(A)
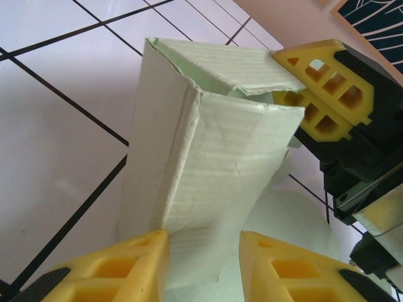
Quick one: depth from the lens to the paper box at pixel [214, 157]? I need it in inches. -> Approximately 2.8 inches
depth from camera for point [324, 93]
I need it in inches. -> Approximately 5.3 inches
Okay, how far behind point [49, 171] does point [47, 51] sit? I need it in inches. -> Approximately 1.7 inches
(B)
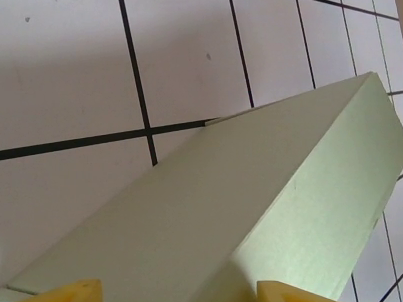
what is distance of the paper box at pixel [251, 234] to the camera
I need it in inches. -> Approximately 3.8 inches
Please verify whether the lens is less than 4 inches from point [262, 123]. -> No
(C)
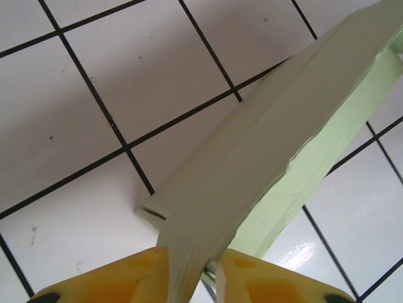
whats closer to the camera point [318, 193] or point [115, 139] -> Point [115, 139]
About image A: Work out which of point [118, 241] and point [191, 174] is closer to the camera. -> Point [191, 174]
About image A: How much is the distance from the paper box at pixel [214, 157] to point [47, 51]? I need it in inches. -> Approximately 6.9 inches
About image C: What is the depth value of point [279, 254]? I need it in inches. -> Approximately 9.3 inches
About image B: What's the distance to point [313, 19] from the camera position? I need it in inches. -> Approximately 14.8 inches
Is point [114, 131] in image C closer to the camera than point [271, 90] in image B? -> Yes
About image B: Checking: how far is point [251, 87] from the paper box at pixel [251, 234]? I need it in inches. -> Approximately 8.0 inches
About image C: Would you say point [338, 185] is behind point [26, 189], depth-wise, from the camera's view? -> Yes
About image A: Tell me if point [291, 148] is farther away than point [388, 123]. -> Yes
